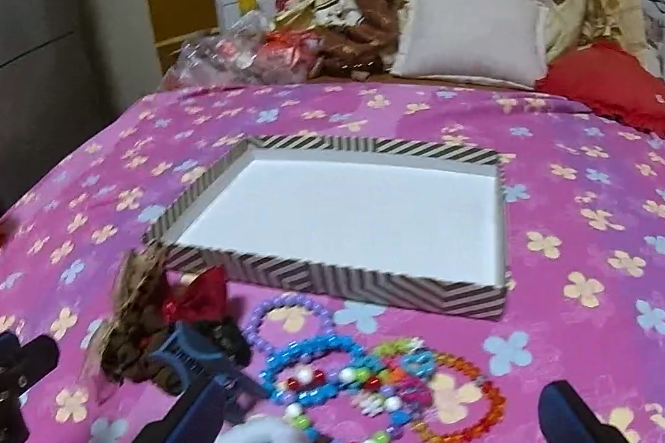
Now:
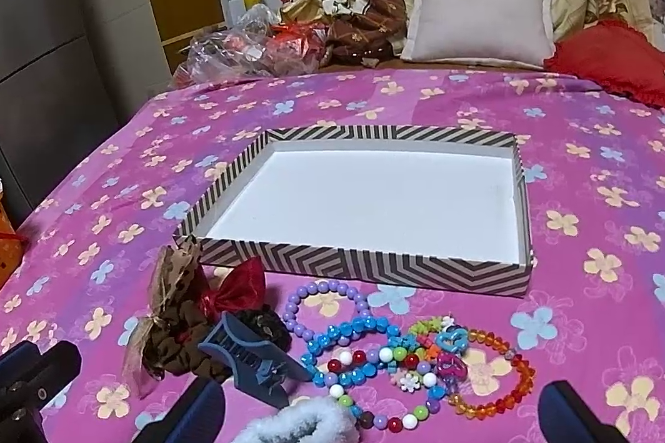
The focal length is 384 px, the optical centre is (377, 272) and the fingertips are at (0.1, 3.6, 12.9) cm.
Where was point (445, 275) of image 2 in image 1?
[416, 294]
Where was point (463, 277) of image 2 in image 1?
[435, 297]
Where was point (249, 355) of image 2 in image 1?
[205, 367]
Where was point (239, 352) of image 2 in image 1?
[195, 364]
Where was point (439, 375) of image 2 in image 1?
[404, 399]
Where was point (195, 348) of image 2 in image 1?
[151, 356]
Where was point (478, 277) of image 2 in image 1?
[451, 297]
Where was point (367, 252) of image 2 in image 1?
[335, 267]
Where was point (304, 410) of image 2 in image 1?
[255, 429]
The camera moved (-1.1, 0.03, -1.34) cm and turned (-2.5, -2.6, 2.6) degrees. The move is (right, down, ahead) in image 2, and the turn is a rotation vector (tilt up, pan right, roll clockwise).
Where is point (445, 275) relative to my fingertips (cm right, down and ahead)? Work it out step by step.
Same point in image 1: (416, 294)
Lens distortion: too large to triangulate
Estimated depth ~ 28.8 cm
Right of the camera = (x - centre x) * depth / focal length = (445 - 377) * 28.8 / 384 = 5.1 cm
Down from the camera = (y - centre y) * depth / focal length = (275 - 272) * 28.8 / 384 = 0.2 cm
Offset = (right, down, depth) - fingertips = (5.1, 0.2, 28.8) - (0.1, 3.6, 12.9) = (5.0, -3.4, 15.9) cm
Would the fingertips close on that exact spot? no
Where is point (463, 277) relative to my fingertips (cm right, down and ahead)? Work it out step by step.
Same point in image 1: (435, 297)
Lens distortion: too large to triangulate
Estimated depth ~ 28.5 cm
Right of the camera = (x - centre x) * depth / focal length = (463 - 377) * 28.5 / 384 = 6.4 cm
Down from the camera = (y - centre y) * depth / focal length = (277 - 272) * 28.5 / 384 = 0.4 cm
Offset = (right, down, depth) - fingertips = (6.4, 0.4, 28.5) - (0.1, 3.6, 12.9) = (6.3, -3.2, 15.6) cm
Would the fingertips close on that exact spot? no
